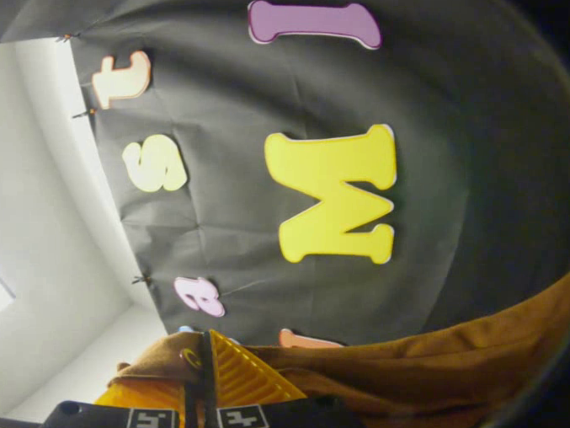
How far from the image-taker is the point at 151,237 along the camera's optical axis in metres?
0.844

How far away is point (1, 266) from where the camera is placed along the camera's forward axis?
39.16 inches

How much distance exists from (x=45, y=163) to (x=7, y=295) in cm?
116.6

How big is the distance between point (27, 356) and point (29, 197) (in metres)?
1.432

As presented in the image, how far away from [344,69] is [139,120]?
59.5cm

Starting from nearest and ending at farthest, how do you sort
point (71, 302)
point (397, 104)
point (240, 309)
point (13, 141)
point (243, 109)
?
point (397, 104)
point (243, 109)
point (240, 309)
point (13, 141)
point (71, 302)

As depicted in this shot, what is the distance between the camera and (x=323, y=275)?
671mm

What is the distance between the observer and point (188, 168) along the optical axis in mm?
689

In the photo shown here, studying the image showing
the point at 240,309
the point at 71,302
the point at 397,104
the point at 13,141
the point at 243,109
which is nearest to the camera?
the point at 397,104

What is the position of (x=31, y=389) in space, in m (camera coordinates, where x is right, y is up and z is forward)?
(-1.768, -1.627, 0.938)

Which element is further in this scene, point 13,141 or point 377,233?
point 13,141

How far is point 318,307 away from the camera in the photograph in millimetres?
714

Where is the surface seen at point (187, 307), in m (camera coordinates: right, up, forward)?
(-0.347, -0.401, 0.911)

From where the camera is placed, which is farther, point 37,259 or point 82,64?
point 37,259

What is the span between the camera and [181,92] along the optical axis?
0.600 meters

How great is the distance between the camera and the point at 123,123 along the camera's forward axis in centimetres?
69.8

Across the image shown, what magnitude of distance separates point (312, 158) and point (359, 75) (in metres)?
0.233

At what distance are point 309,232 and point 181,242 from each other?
16.41 inches

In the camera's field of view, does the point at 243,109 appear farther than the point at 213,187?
No

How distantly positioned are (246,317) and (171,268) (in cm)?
32.7

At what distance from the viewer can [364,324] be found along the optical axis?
0.679 meters

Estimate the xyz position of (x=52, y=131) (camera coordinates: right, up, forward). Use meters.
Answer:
(-1.488, 0.677, 1.236)

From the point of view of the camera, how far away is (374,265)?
617 mm
